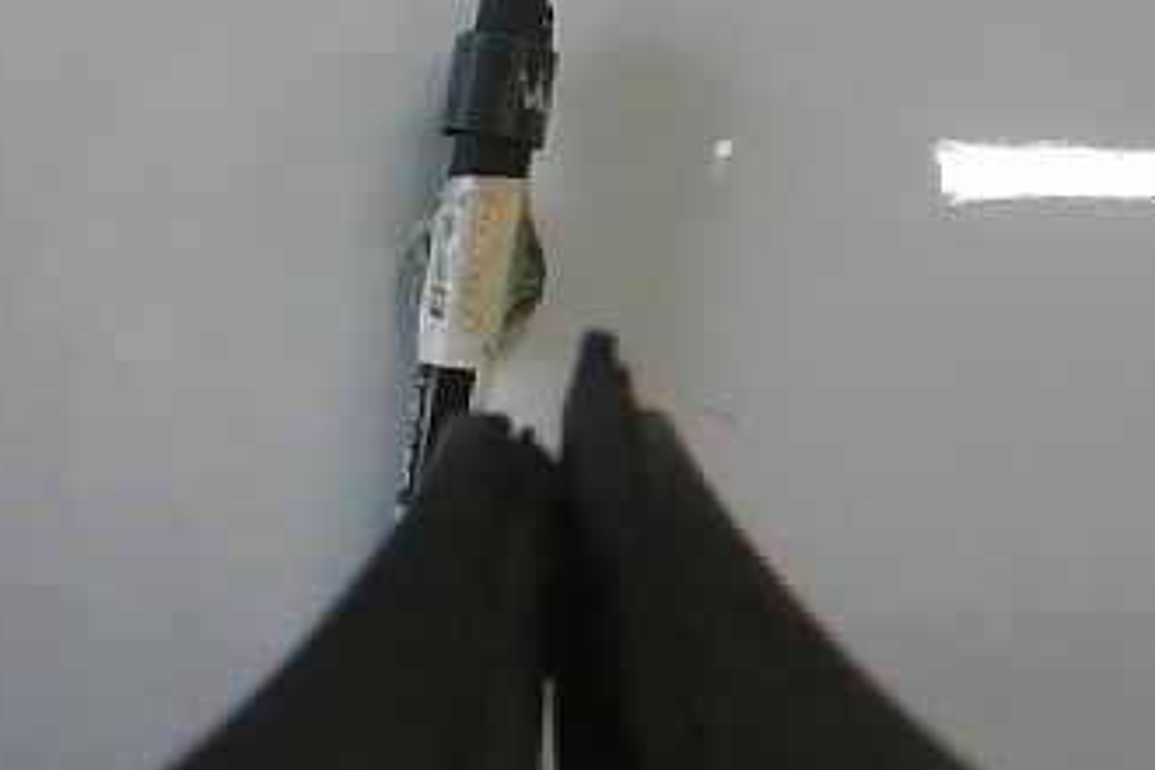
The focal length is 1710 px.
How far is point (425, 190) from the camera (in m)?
0.372
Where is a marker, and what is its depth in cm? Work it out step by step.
Location: (505, 54)
Opposite edges: (432, 238), (515, 252)
Apparent size = √((515 - 432)² + (252 - 238)²) = 84 px
Actual size ≈ 1.7 cm
Depth = focal length · actual size / apparent size = 1710 · 1.7 / 84 = 34.6 cm
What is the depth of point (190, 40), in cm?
37.9
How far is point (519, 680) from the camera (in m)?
0.091
